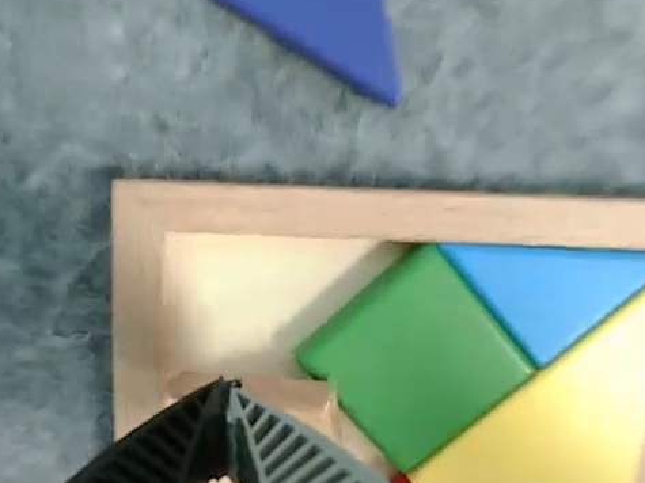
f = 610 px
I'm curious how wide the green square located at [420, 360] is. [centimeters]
3 cm.

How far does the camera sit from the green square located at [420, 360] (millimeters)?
124 mm.

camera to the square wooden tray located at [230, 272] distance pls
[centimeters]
13 cm.

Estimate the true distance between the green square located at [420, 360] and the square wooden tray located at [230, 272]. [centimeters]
4 cm.

